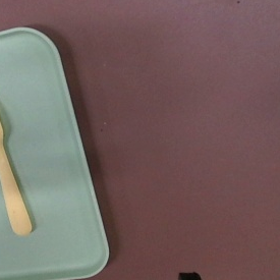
Can you tell if pixel (13, 168) is more than 0.2m away from the camera? -> Yes
Depth estimate for the fork seen at (3, 159), please. -> 0.385m
quick q: pixel (162, 157) under 0.69m from the cam? -> Yes
How far back from the lens is pixel (221, 126)? -> 0.375m
